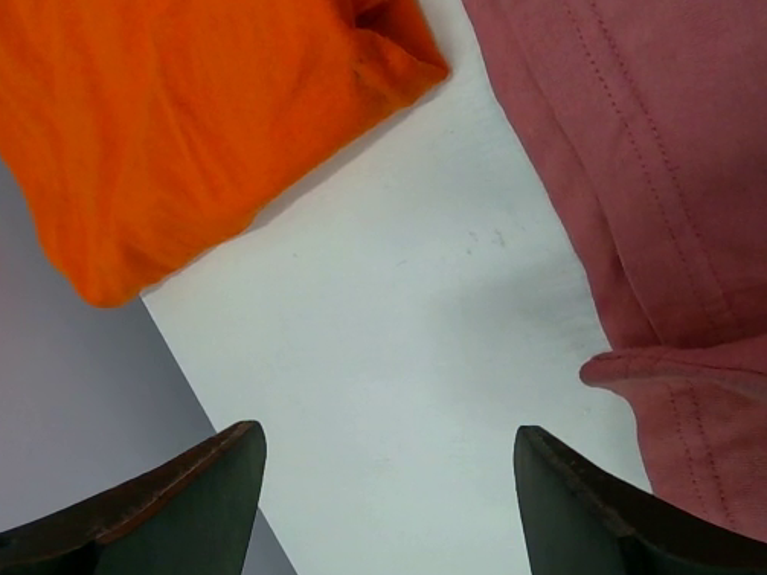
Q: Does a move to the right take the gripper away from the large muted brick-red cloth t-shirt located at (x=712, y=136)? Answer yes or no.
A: no
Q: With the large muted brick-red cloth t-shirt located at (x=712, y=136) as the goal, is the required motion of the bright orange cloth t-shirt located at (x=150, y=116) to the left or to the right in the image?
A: right
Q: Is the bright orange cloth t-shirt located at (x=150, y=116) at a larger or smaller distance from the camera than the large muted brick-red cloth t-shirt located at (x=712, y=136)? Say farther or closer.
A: farther
